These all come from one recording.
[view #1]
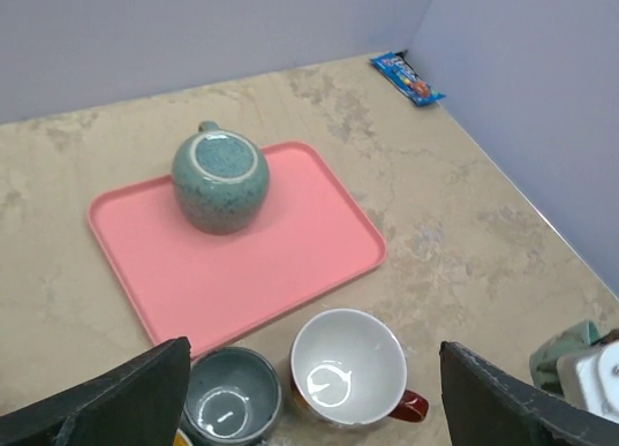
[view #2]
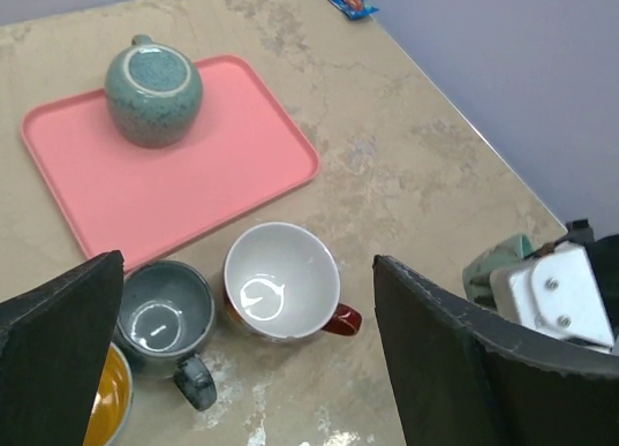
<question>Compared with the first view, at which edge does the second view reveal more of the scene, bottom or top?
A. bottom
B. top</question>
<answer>A</answer>
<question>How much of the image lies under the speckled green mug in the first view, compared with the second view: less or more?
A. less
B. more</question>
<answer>A</answer>
